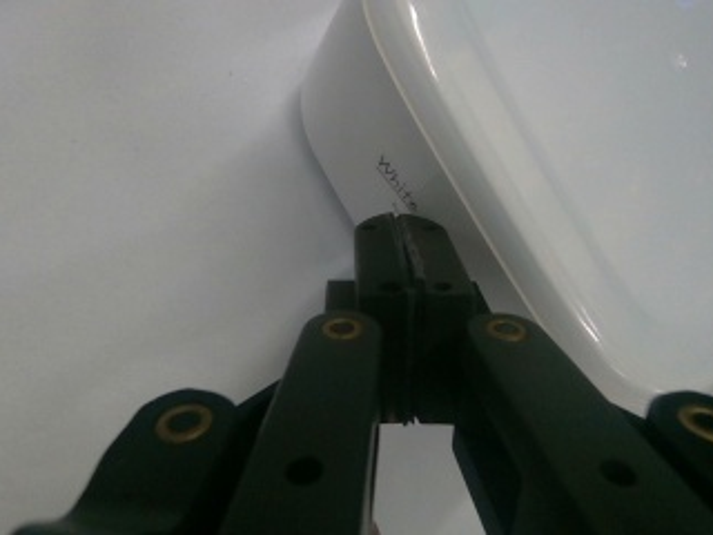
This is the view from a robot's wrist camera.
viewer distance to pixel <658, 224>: 91 mm
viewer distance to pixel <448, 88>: 76 mm
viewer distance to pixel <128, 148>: 117 mm
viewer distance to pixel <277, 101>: 134 mm
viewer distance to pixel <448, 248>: 89 mm
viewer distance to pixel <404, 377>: 84 mm
